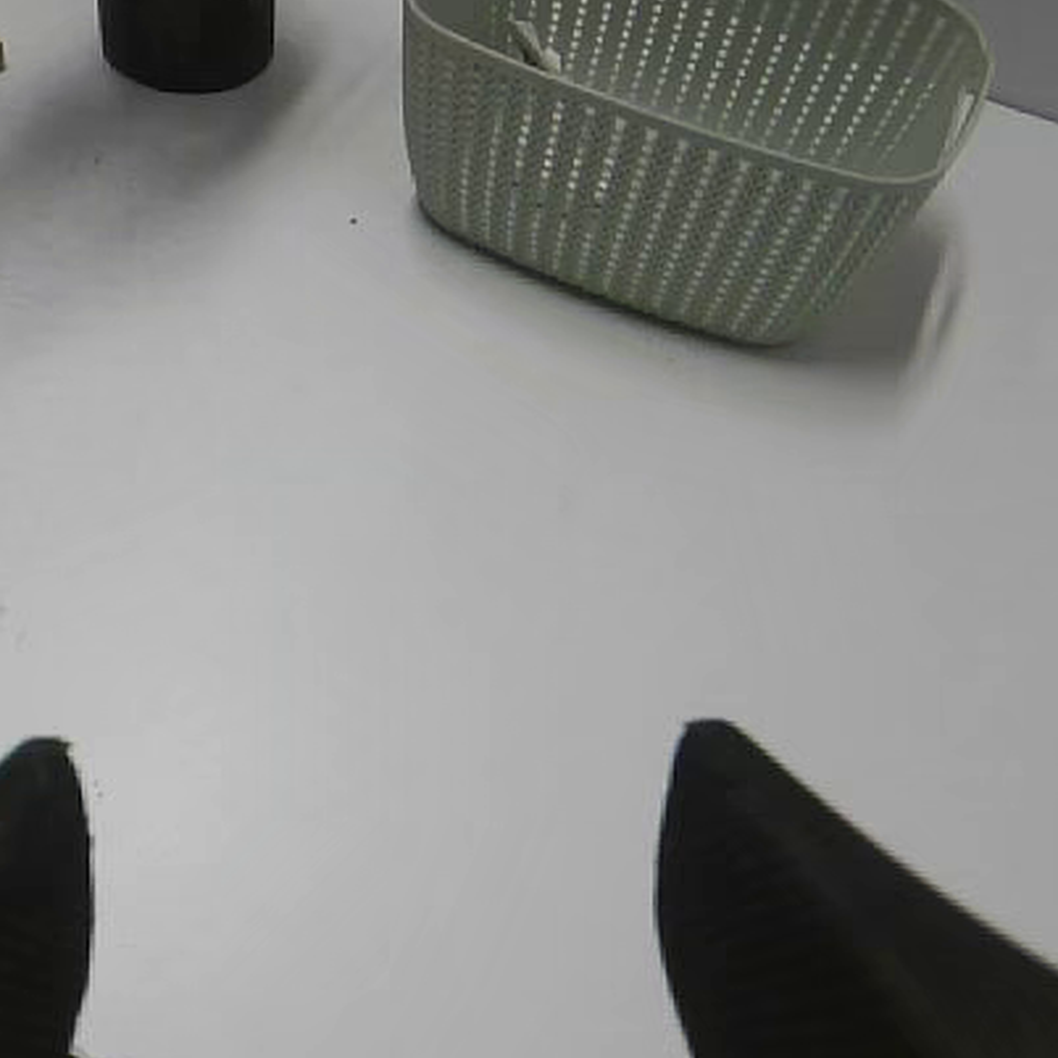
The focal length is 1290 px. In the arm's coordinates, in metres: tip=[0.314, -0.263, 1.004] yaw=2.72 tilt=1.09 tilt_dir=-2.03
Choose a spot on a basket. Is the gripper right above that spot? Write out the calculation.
Basket: pixel (680, 177)
Going straight down, the gripper lands: below the picture
Offset right in the picture: about 0.119 m
Offset up in the picture: about 0.322 m
Picture right, in the arm's axes = (cos(yaw), sin(yaw)) = (cos(2.72), sin(2.72)) = (-0.912, 0.409)
Picture up, in the arm's axes = (-sin(yaw), cos(yaw)) = (-0.409, -0.912)
Move = offset right * picture right + offset up * picture up = 0.119 * (-0.912, 0.409) + 0.322 * (-0.409, -0.912) = (-0.240, -0.245) m
New position = tip + move = (0.314, -0.263) + (-0.240, -0.245) = (0.074, -0.508) m
Length of the move = sqrt((-0.240)^2 + (-0.245)^2) = 0.343 m
Lined up (within 0.02 m)? 0.343 >= 0.02, so no
